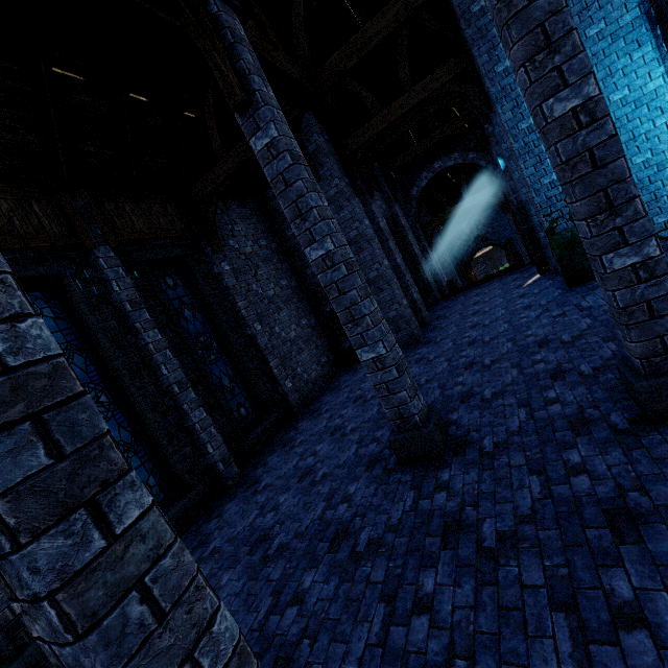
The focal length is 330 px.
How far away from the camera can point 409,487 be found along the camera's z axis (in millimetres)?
4586

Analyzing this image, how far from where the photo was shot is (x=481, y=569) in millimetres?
3059

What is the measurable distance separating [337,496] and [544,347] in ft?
16.1

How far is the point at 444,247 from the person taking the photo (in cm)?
2431

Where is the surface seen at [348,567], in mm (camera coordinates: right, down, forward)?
(161, 2663, 3812)

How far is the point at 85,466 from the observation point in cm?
142

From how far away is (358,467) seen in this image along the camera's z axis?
5.72m

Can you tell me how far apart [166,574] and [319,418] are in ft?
24.8

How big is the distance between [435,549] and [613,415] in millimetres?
2698

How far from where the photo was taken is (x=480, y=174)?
22312mm

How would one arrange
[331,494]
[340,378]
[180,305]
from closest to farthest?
[331,494] < [180,305] < [340,378]

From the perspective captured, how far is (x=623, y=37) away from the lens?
749cm

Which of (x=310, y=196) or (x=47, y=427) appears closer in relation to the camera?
(x=47, y=427)

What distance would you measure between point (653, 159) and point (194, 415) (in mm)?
12136

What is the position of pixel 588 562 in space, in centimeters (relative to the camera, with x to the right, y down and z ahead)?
(206, 184, 270)

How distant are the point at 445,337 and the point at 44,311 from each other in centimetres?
977

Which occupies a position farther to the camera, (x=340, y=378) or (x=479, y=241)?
(x=479, y=241)

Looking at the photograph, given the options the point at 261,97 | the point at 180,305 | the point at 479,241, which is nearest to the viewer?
the point at 261,97

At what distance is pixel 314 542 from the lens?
4473 mm

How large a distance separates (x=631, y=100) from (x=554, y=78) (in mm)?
7307

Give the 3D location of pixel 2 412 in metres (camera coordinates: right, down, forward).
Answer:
(-1.25, 0.30, 1.26)

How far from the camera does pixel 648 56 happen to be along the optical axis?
7438 millimetres

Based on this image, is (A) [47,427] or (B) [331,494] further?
(B) [331,494]
